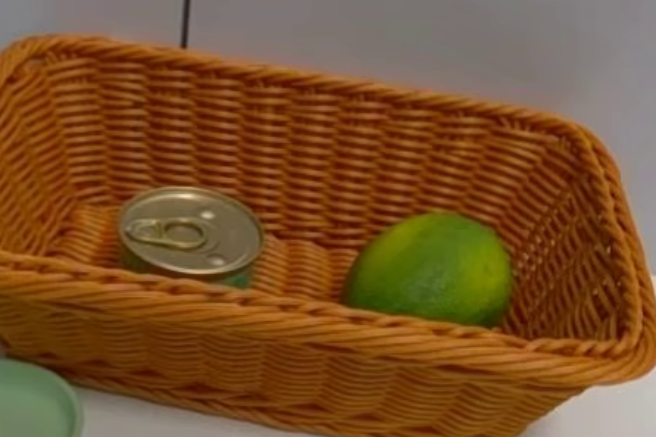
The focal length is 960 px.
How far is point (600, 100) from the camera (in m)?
0.483
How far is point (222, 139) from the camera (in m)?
0.493
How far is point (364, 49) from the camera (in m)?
0.477
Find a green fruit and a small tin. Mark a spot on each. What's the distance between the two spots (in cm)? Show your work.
Green fruit: at (430, 271), depth ≈ 40.0 cm
Small tin: at (189, 227), depth ≈ 44.0 cm
Difference in the image plane ≈ 10.6 cm
Depth difference = 44.0 - 40.0 = 4.0 cm
Straight-line distance = sqrt(difference in the image plane^2 + depth difference^2) = sqrt(10.6^2 + 4.0^2) = 11.3 cm
